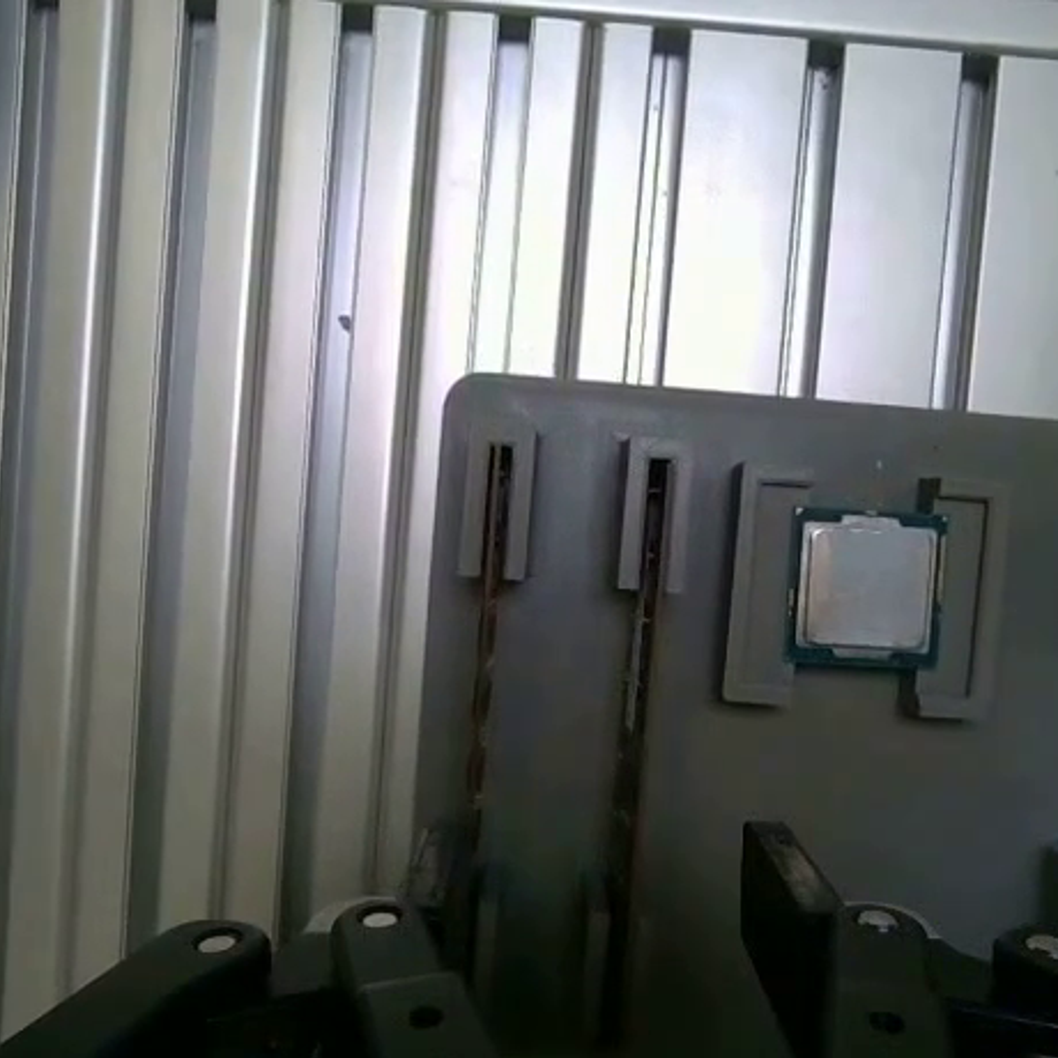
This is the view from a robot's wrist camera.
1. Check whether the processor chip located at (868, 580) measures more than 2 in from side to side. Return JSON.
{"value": false}
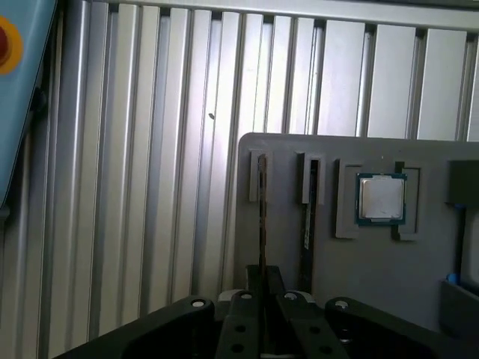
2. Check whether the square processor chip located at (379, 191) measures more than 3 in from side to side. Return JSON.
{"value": false}
